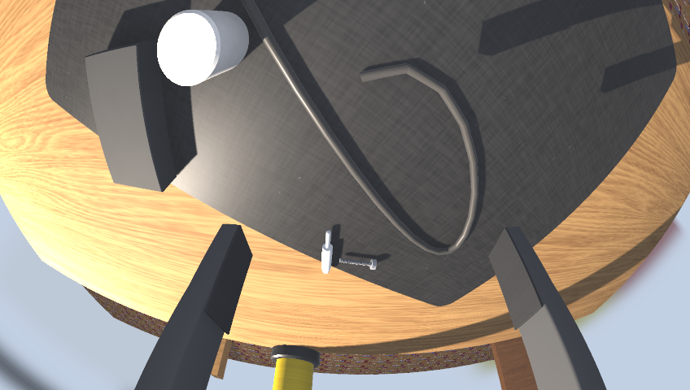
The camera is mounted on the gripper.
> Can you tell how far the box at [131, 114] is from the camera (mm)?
approximately 113 millimetres
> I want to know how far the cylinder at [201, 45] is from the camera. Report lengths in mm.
approximately 83 millimetres
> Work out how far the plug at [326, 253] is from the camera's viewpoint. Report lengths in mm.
approximately 201 millimetres
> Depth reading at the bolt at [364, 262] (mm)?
approximately 213 millimetres
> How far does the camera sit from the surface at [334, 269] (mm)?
approximately 231 millimetres
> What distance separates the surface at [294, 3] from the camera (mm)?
approximately 103 millimetres
